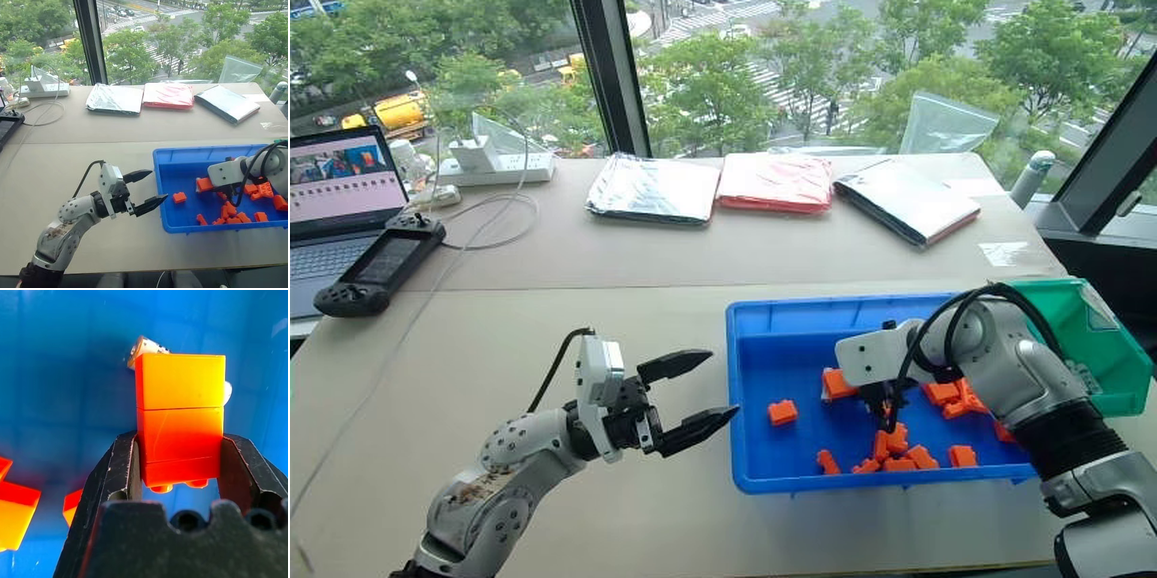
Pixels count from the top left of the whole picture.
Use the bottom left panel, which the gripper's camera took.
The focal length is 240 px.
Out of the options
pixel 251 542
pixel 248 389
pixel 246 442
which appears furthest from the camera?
pixel 248 389

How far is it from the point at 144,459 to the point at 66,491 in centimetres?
4.4

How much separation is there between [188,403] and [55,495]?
0.241 ft

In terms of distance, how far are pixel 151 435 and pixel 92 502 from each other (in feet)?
0.110

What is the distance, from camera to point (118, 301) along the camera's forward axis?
0.328ft

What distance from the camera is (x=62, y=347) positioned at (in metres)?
0.097

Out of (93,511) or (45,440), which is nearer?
(93,511)

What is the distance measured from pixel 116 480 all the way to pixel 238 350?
98 millimetres

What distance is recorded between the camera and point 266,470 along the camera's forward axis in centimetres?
7.0

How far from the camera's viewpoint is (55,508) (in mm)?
113

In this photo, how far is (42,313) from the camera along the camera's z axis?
94 mm

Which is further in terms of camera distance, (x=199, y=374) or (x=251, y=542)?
(x=199, y=374)

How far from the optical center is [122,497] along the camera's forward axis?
6.9 centimetres

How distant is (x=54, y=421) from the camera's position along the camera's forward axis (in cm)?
10.4

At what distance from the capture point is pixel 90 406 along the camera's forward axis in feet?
0.342

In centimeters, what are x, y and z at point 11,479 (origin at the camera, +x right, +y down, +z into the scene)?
(-5.7, 2.0, 10.5)

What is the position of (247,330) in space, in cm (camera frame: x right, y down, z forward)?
(5.6, -5.6, 12.2)

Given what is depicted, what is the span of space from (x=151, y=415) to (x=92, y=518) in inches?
1.62

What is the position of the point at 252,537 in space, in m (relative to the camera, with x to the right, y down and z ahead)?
(0.024, 0.023, 0.051)

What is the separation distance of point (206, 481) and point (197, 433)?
0.023 metres

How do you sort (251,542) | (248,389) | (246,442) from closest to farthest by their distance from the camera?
1. (251,542)
2. (246,442)
3. (248,389)

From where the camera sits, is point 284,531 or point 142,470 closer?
point 284,531

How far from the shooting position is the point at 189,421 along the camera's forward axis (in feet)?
0.291
